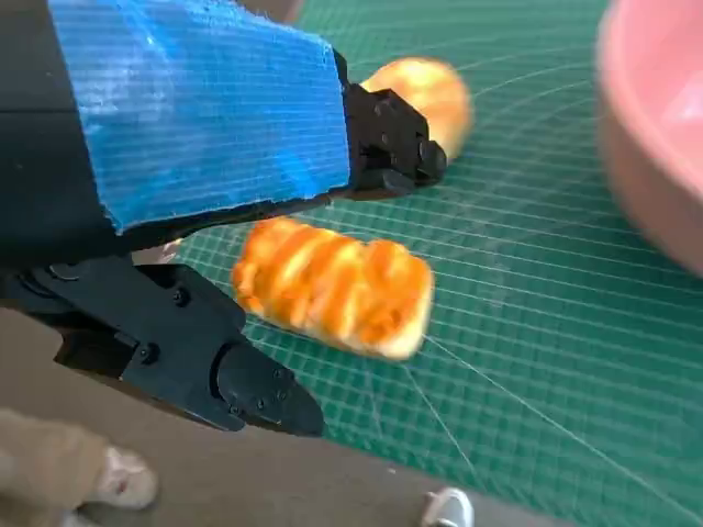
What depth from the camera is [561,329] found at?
219mm

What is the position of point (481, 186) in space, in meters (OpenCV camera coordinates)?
(0.080, -0.049, 0.262)

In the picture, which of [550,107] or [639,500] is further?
[550,107]

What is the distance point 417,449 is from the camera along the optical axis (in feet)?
0.694

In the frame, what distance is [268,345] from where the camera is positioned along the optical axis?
0.819ft

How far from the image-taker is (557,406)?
0.675 feet

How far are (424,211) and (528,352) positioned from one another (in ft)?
0.331

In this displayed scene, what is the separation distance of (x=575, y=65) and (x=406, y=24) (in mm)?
128

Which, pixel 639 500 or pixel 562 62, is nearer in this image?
pixel 639 500

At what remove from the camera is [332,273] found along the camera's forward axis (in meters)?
0.220

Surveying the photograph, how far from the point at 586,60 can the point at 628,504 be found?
0.261 m

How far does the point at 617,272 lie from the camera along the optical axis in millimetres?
225

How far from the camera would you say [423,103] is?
240 millimetres

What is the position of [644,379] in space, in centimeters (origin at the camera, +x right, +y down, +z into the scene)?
(14.0, 5.4, 20.3)

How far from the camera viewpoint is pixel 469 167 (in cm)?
26.9

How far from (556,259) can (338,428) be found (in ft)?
0.486

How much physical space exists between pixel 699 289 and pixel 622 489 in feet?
0.346

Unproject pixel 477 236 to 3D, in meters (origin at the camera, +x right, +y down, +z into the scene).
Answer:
(0.074, -0.017, 0.250)

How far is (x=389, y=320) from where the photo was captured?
0.691ft

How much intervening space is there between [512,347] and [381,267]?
7.9 centimetres
